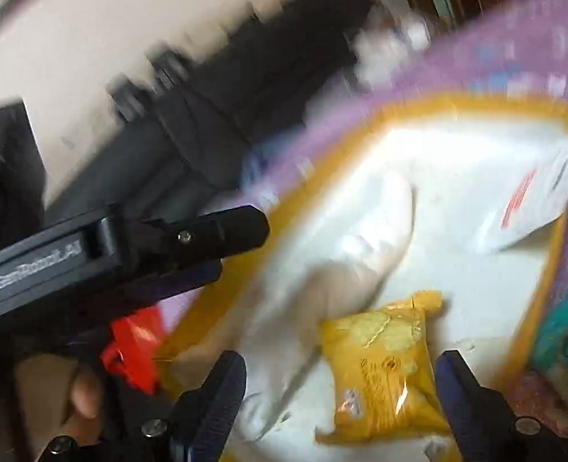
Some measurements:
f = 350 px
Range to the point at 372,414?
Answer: 13.4 centimetres
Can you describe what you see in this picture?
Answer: Your black gripper is over a white container with a yellow rim that holds a shiny yellow packet and a long, pale item, with a purple patterned cloth and a dark object blurred behind it.
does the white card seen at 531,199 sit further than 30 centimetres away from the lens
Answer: no
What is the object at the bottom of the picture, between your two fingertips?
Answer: A shiny yellow packet
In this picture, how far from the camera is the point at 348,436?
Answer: 14.0 centimetres
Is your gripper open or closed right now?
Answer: Open
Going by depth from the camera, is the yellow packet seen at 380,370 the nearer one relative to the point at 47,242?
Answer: no
